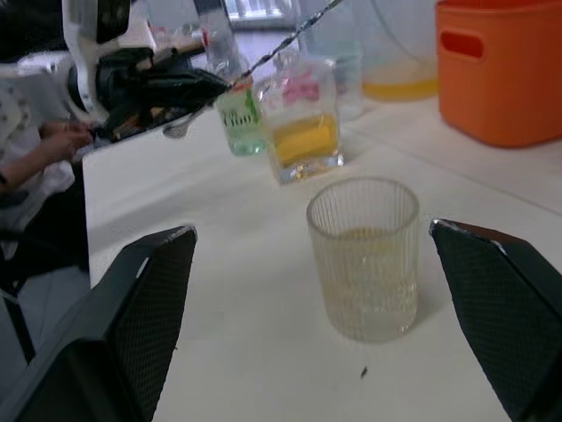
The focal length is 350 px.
Prompt: The spot at pixel (88, 37) — depth? Answer in a sentence.
Response: Relative to the camera, the spot at pixel (88, 37) sits at a depth of 0.261 m.

Prompt: Work out which of the spot at pixel (522, 322) and the spot at pixel (333, 93) is closer to the camera. Answer in a sentence.
Response: The spot at pixel (522, 322) and the spot at pixel (333, 93) differ in depth, and the closer of them is the spot at pixel (522, 322).

Prompt: What's the spatial distance between the spot at pixel (522, 322) and the spot at pixel (33, 205)? Answer in a sentence.
Response: The estimated distance from the spot at pixel (33, 205) to the spot at pixel (522, 322) is 1.132 m.

Prompt: Camera distance of the spot at pixel (466, 279)? Answer in a sentence.
Response: The picture puts the spot at pixel (466, 279) at a depth of 0.085 m.

Prompt: please estimate depth for the spot at pixel (244, 108)
Answer in a sentence.
Response: The spot at pixel (244, 108) lies at roughly 0.490 m from the camera.

Prompt: does the spot at pixel (33, 205) sit further than 2 m away from the lens
Response: no

Prompt: Distance from camera to the spot at pixel (218, 161): does it exceed 0.33 m?
Response: yes

